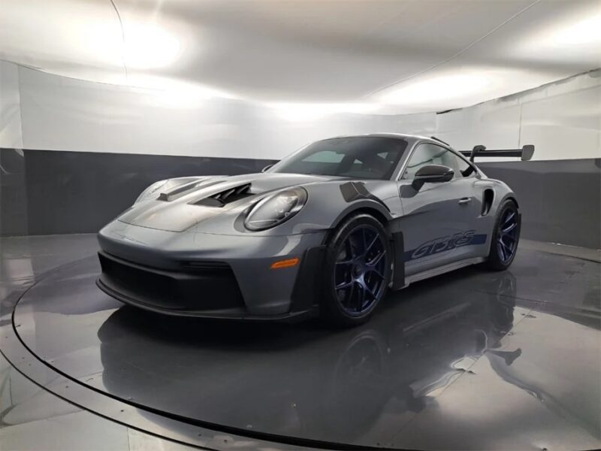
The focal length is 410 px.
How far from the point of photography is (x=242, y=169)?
21.2 ft

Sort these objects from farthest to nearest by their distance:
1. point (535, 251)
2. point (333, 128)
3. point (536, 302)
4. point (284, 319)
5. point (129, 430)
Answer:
point (333, 128)
point (535, 251)
point (536, 302)
point (284, 319)
point (129, 430)

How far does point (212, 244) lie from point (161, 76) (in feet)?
12.1

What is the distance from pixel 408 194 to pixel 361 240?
0.55 metres

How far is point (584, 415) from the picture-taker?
1.51m

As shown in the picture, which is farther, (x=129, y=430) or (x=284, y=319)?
(x=284, y=319)

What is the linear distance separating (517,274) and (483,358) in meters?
2.00

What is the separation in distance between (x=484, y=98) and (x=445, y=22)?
342cm

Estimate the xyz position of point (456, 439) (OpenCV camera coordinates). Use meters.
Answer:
(0.51, 0.70, 1.35)

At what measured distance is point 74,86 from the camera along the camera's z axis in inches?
200

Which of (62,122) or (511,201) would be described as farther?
(62,122)

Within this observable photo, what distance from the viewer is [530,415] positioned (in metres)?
1.50

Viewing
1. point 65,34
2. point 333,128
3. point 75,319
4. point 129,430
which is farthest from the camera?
point 333,128

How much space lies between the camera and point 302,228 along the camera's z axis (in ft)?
6.57

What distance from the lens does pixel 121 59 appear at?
416cm

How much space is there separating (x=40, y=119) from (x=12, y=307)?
3.25m

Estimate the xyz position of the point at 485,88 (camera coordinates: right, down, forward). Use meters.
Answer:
(2.43, -1.80, 5.40)

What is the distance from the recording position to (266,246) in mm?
1887

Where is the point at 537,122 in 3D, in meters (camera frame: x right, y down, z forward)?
(3.20, -1.38, 5.57)

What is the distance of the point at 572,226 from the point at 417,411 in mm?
4806

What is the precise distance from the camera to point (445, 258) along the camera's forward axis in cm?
296

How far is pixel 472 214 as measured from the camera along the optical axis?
318 cm

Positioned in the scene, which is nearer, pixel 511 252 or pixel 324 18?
pixel 324 18
